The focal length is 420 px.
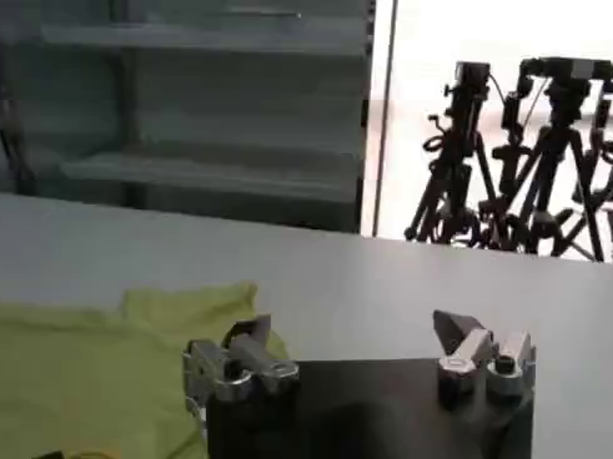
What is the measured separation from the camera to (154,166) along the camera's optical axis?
4.219 feet

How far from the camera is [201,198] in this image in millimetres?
1582

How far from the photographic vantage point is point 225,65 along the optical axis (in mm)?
1429

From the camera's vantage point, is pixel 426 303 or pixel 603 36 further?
pixel 603 36

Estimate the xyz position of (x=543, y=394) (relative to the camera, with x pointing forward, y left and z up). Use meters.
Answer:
(0.342, -0.209, -0.146)

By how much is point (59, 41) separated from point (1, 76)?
0.552 ft

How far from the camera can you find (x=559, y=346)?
404 millimetres

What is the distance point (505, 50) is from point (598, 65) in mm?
428

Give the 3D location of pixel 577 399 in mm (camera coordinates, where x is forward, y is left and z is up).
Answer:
(335, -237, -149)

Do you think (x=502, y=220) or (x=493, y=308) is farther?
(x=502, y=220)

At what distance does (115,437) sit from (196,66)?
1.374 meters

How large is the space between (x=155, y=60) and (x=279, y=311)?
1325mm

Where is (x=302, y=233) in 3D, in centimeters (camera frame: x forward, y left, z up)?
(66.4, 0.5, -0.7)

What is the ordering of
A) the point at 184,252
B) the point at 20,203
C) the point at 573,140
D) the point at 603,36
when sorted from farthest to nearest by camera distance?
the point at 603,36
the point at 573,140
the point at 20,203
the point at 184,252

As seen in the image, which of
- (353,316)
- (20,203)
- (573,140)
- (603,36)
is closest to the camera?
(353,316)

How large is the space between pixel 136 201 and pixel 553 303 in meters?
1.526

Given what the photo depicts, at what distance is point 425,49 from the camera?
1.402 m

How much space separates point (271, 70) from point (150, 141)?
543 mm

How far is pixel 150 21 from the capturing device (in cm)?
146.8

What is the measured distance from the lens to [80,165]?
1.312m

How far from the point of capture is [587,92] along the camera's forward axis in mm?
1007

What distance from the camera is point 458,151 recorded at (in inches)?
42.26

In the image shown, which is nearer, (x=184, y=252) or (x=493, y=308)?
(x=493, y=308)
